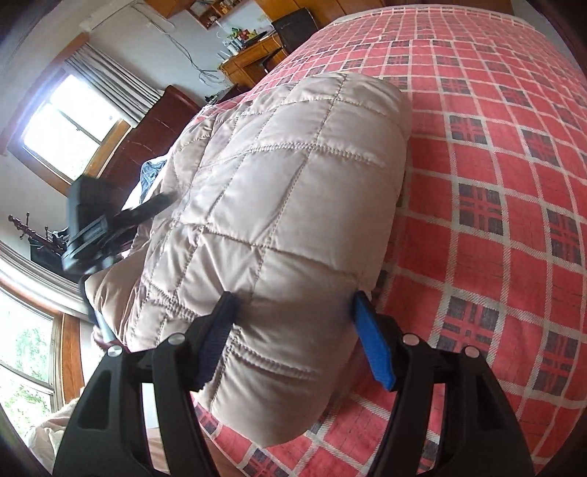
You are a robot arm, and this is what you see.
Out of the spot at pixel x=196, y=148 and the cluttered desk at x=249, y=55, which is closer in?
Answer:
The spot at pixel x=196, y=148.
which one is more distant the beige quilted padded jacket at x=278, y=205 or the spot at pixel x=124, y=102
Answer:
The spot at pixel x=124, y=102.
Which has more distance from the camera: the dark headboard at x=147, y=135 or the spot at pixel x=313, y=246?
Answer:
The dark headboard at x=147, y=135.
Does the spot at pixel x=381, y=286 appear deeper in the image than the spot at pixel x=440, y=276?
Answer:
Yep.
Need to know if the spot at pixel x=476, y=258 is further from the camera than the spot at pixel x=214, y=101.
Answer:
Nope.
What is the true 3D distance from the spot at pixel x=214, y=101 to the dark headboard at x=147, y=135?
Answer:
Approx. 96.4 centimetres.
